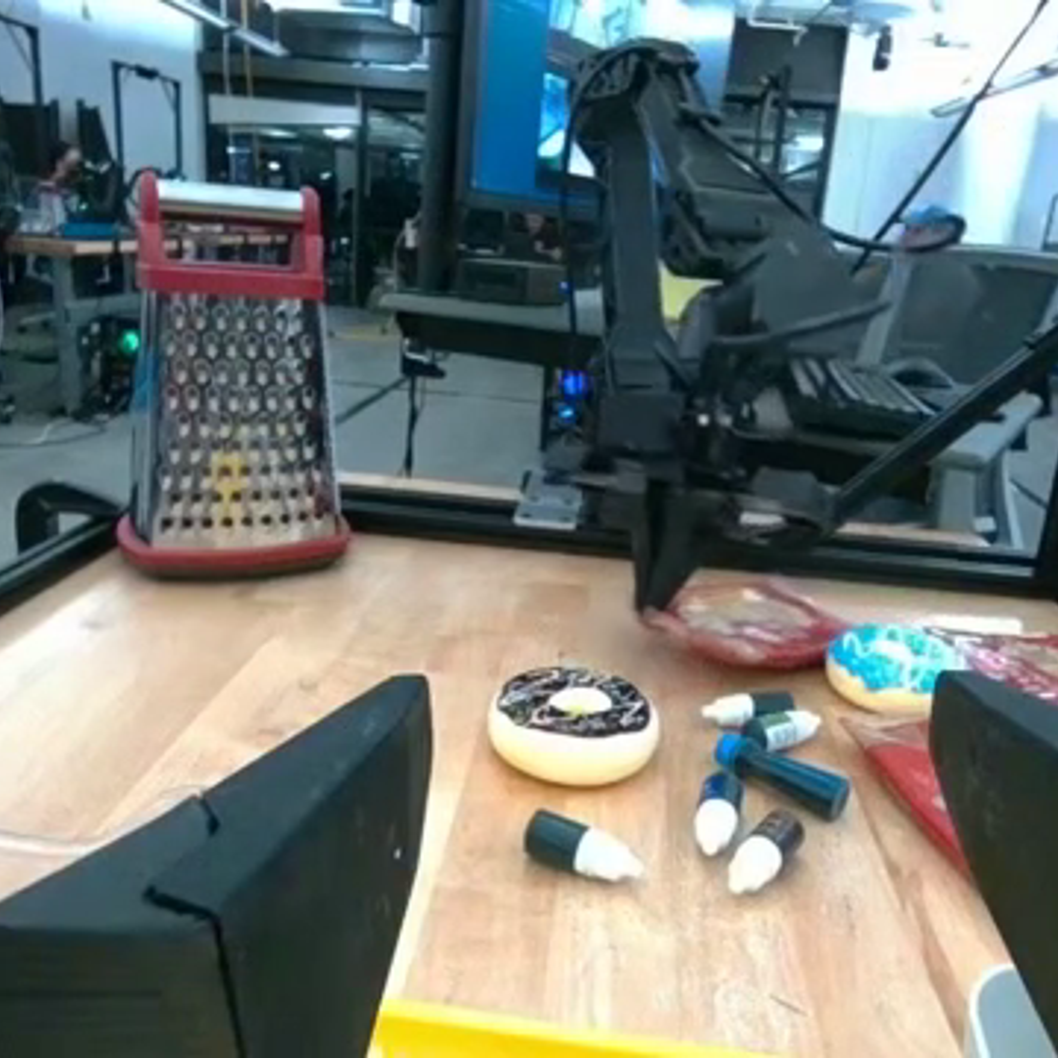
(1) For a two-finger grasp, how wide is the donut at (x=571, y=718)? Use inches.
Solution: ~3.1 inches
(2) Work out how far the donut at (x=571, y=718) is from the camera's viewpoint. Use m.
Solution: ~0.451 meters
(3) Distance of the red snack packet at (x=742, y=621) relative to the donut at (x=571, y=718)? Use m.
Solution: ~0.193 meters
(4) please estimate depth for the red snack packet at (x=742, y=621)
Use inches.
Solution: ~24.0 inches
